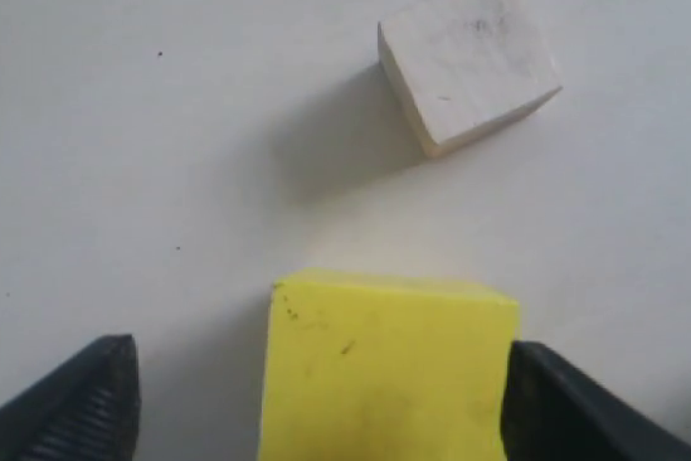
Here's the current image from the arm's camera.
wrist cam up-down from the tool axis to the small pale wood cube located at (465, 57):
Up 2.1 inches
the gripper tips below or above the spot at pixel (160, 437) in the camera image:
Above
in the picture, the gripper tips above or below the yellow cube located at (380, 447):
Above
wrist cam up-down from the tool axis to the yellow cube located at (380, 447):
Down 1.2 inches
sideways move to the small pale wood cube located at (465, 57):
Right 1.5 inches
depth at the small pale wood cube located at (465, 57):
6.6 inches
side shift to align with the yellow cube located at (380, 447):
Right 0.5 inches
